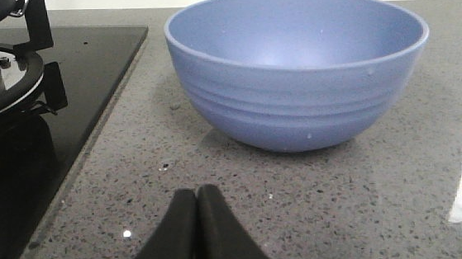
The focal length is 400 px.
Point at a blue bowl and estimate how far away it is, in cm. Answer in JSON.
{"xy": [288, 70], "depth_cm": 17.9}
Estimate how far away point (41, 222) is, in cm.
20.6
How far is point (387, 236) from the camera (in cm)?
18.9
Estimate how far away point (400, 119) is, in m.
0.281
